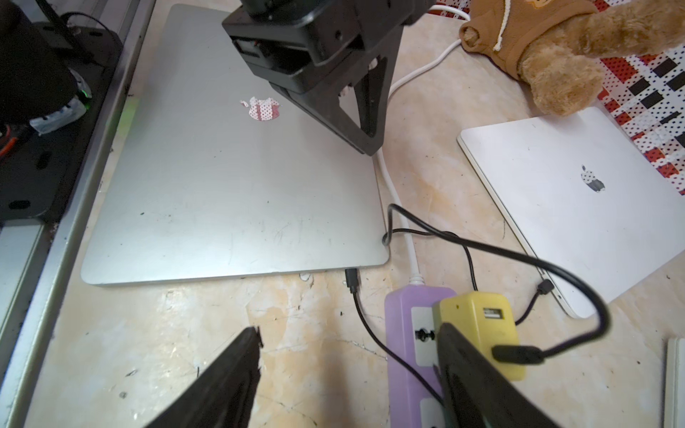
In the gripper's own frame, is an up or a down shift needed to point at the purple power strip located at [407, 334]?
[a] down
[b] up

a

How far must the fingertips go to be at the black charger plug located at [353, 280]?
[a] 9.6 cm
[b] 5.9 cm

a

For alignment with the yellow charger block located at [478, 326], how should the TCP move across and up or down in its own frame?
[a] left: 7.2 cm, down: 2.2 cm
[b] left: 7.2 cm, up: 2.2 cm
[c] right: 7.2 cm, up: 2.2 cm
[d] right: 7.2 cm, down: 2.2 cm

d

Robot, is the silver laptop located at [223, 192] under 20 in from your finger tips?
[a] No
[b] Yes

b

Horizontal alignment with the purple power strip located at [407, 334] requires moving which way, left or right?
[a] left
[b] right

b

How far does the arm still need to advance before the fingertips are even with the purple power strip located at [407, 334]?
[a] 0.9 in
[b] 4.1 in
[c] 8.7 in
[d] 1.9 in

d

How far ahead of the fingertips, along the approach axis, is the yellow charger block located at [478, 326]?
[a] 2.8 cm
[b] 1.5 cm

a

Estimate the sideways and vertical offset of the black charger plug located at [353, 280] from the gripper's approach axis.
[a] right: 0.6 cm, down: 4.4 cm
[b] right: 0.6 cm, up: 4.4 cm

a

